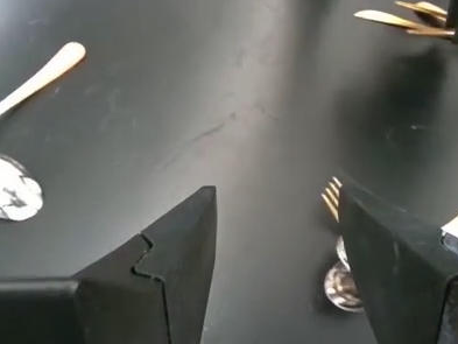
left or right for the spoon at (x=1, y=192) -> Left
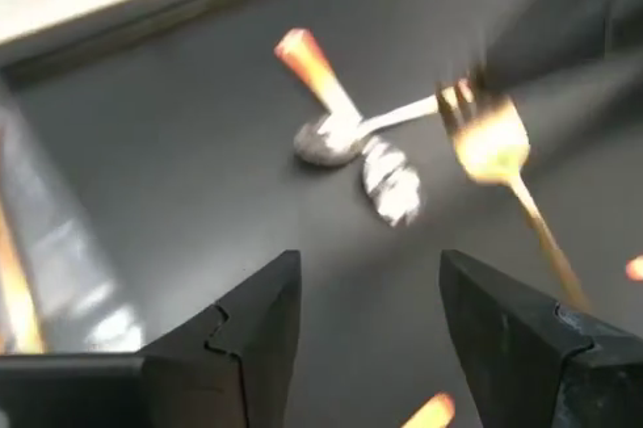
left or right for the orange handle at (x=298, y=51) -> Left
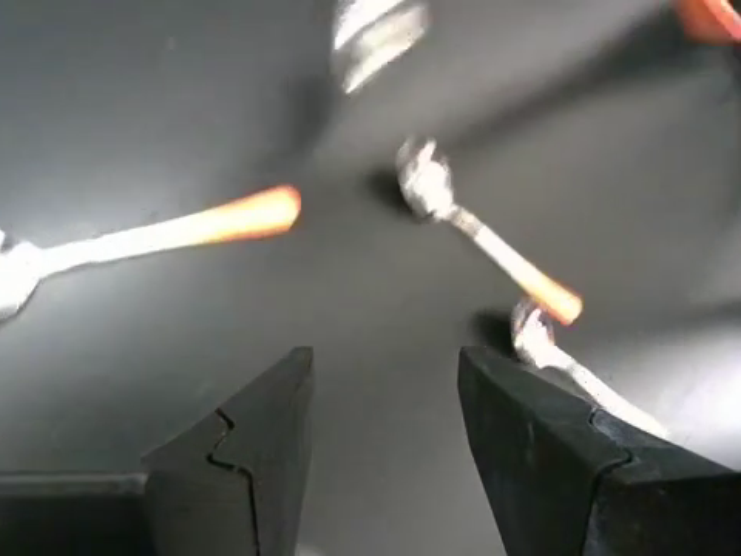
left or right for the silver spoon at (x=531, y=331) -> Right
